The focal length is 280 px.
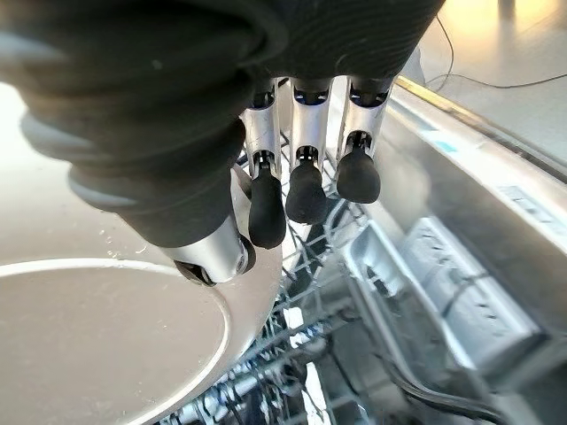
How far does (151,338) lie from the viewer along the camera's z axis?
13.4 cm

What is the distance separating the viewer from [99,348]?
12.8 centimetres

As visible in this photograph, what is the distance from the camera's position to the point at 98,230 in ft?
0.304

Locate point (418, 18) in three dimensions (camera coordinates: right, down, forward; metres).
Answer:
(0.036, -0.051, 0.069)

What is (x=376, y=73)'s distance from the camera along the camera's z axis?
0.279 ft

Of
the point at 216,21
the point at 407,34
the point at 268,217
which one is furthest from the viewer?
the point at 268,217

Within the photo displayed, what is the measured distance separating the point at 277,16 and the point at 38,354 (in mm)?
154

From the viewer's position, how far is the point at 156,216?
72 millimetres

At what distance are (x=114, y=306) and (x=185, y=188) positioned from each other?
0.077 metres

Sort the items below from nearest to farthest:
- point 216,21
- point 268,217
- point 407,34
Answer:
point 216,21, point 407,34, point 268,217

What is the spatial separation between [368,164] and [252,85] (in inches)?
3.51

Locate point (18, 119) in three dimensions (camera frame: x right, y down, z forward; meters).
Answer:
(-0.071, -0.029, 0.078)

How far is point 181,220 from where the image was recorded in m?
0.074

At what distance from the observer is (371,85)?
0.384 ft

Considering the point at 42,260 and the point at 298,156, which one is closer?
the point at 42,260

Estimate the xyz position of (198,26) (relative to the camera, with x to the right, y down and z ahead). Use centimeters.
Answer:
(-1.2, -3.4, 4.8)

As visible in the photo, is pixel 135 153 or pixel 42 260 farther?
pixel 42 260

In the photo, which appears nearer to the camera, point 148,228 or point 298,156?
point 148,228

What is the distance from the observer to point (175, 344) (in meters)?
0.144

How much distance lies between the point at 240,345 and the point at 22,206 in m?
0.121

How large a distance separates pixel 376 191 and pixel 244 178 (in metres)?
0.065

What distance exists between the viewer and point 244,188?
0.130 m

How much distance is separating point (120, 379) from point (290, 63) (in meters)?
0.170
